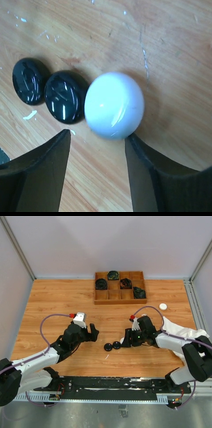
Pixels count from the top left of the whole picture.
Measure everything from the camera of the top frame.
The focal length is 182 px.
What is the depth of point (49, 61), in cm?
17.9
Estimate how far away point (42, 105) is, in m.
0.205
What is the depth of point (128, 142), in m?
0.126
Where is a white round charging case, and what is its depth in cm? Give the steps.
Location: (114, 105)
Endpoints: (114, 72), (114, 138)
Size in the image = 138 − 72 = 66 px
Actual size ≈ 4.6 cm
Depth = focal length × actual size / size in the image = 182 × 4.6 / 66 = 12.7 cm
